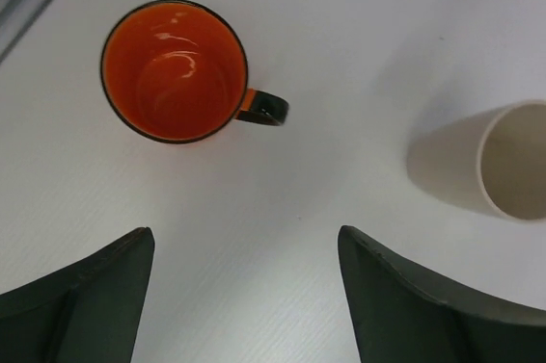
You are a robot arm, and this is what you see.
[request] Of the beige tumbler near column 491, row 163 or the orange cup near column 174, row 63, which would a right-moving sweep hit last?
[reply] the beige tumbler
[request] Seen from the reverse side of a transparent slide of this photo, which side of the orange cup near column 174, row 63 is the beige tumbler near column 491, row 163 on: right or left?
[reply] left
